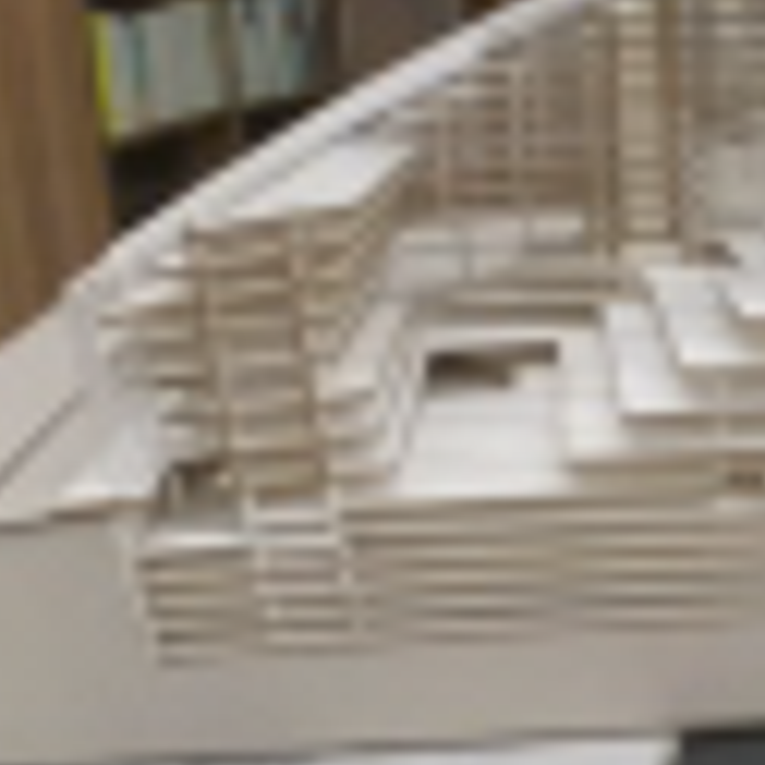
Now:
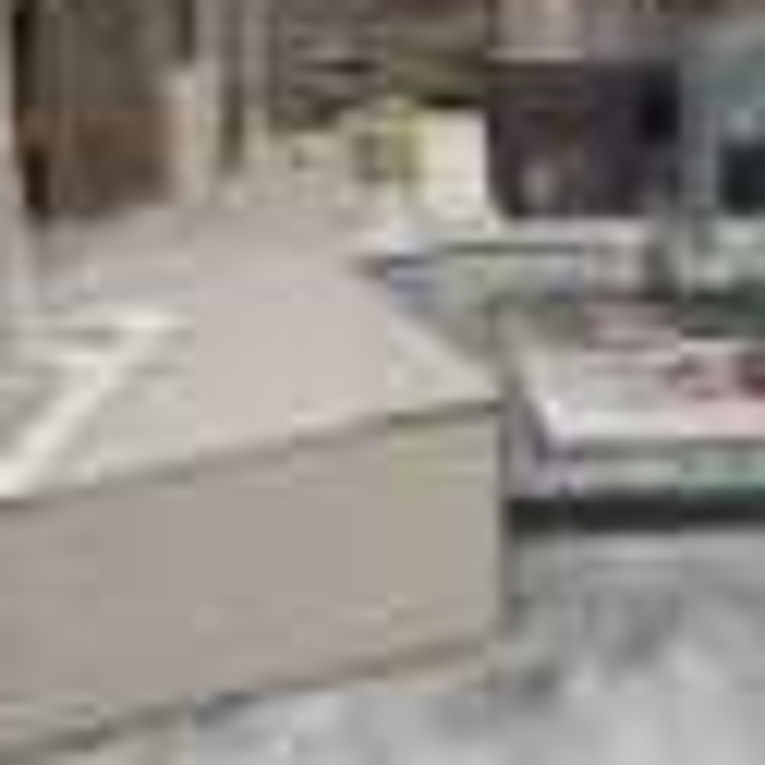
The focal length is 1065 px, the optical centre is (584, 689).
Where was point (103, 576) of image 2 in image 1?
out of view
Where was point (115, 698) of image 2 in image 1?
out of view
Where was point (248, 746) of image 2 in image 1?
out of view
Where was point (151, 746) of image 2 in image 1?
out of view
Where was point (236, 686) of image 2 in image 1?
out of view
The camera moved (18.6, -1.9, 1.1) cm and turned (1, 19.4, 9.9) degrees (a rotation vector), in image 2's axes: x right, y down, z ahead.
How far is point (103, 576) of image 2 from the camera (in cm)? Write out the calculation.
Same point in image 1: out of view, so can't triangulate
Depth by eye ~ 29.4 cm
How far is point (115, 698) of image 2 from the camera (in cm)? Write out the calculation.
Same point in image 1: out of view, so can't triangulate
Depth by eye ~ 31.6 cm
